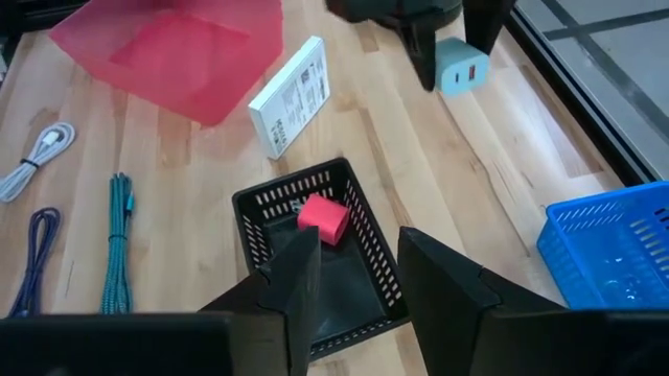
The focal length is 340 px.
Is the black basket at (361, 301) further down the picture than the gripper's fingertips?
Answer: yes
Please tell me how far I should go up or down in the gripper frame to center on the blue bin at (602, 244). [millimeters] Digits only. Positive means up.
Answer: -110
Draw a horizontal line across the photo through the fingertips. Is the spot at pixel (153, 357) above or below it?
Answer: below
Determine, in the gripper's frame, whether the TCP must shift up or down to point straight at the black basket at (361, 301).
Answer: down
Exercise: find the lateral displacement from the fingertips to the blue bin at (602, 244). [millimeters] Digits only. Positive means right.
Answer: 248
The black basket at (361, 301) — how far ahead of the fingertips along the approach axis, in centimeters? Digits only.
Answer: 16
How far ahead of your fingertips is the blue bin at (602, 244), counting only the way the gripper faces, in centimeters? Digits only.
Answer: 19
